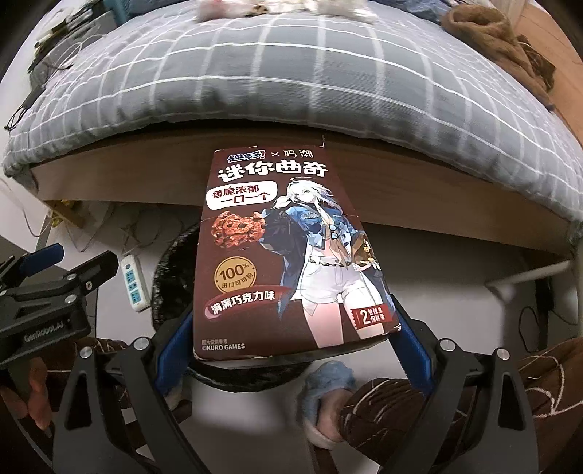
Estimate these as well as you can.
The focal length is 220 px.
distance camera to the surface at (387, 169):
9 inches
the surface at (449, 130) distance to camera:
6 inches
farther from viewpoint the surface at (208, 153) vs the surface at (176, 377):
the surface at (208, 153)
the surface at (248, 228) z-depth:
5 inches
